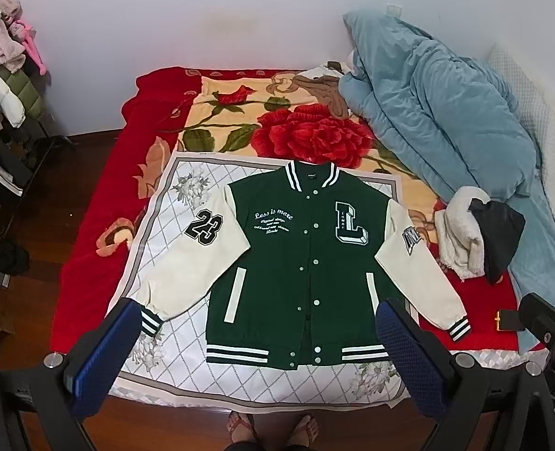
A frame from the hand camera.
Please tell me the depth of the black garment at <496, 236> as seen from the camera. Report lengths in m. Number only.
0.662
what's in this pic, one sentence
A green and cream varsity jacket is spread flat on a bed with a floral blanket and a quilted cloth, with a crumpled blue comforter to one side and gripper parts at the photo's edges.
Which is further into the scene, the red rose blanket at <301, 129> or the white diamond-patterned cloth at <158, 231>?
red rose blanket
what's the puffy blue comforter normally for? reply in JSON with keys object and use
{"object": "blue comforter", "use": "keeping warm while sleeping"}
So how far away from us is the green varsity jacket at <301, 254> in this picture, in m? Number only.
0.744
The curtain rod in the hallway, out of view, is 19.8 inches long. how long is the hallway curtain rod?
19.8 inches
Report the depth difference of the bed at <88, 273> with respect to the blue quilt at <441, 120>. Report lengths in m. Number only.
-0.142
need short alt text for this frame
Varsity jacket laid out on a bed
